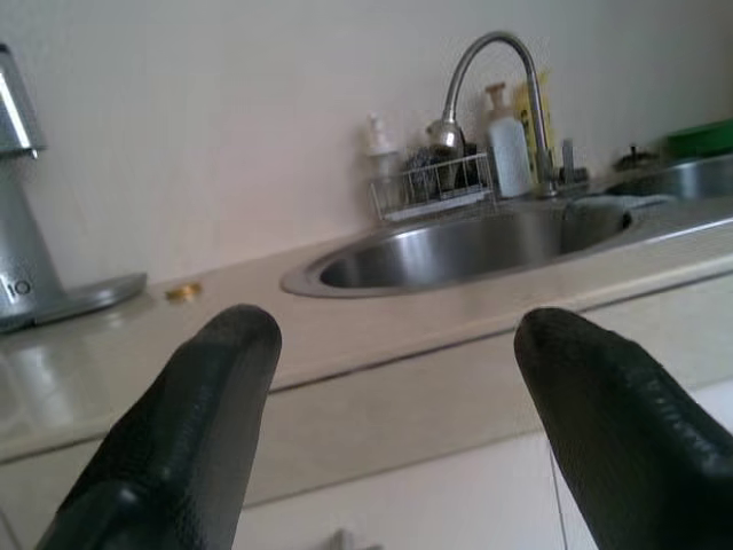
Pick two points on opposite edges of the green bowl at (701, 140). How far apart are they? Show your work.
Physical size ≈ 4.9 cm
Opposite edges: (698, 127), (705, 155)
Size in pixels = sqrt((705 - 698)^2 + (155 - 127)^2) = 29 px
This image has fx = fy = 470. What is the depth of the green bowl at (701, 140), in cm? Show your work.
Distance = focal length * physical size / size in pixels = 470 * 4.9 / 29 = 79.4 cm
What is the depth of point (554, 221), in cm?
66.5
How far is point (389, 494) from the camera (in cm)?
29.5
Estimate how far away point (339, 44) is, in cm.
77.9
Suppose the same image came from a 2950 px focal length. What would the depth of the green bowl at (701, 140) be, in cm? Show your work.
Distance = focal length * physical size / size in pixels = 2950 * 4.9 / 29 = 498.4 cm
